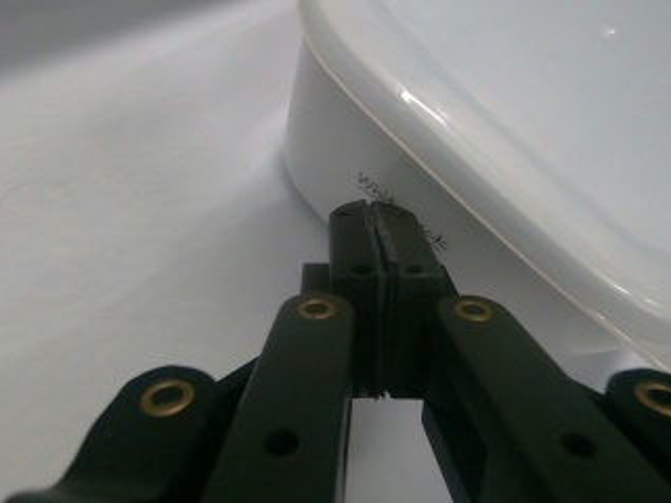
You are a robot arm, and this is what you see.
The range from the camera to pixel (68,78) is 14 centimeters.
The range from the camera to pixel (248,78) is 15 centimeters.
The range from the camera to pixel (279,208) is 14 centimeters.
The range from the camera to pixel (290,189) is 14 centimeters.
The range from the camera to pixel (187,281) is 12 centimeters.
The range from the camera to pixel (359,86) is 9 centimeters.
